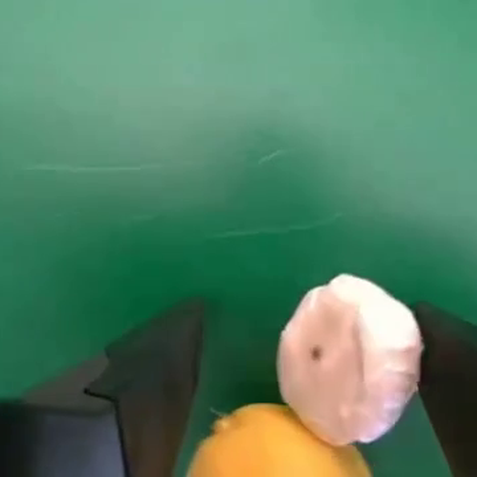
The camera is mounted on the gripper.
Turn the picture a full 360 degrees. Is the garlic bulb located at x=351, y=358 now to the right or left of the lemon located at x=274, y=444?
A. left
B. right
B.
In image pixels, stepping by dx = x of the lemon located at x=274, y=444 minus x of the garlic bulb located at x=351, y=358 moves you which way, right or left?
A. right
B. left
B.
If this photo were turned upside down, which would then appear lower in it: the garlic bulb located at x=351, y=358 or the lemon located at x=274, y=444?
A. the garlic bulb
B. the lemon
A.
